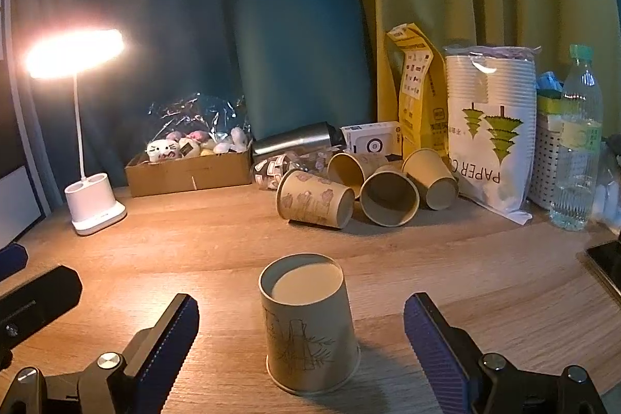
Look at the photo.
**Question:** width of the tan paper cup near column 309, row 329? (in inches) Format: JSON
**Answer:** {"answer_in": 2.2}

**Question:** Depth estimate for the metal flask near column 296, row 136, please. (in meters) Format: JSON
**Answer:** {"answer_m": 0.597}

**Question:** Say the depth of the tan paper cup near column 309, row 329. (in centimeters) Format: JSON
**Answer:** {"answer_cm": 17.9}

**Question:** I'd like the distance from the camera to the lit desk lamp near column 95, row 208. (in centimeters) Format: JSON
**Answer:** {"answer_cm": 48.7}

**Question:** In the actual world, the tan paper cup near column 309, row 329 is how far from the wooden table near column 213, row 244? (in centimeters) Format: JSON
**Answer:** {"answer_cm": 25.7}

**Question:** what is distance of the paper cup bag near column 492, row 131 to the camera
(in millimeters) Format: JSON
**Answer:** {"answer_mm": 355}

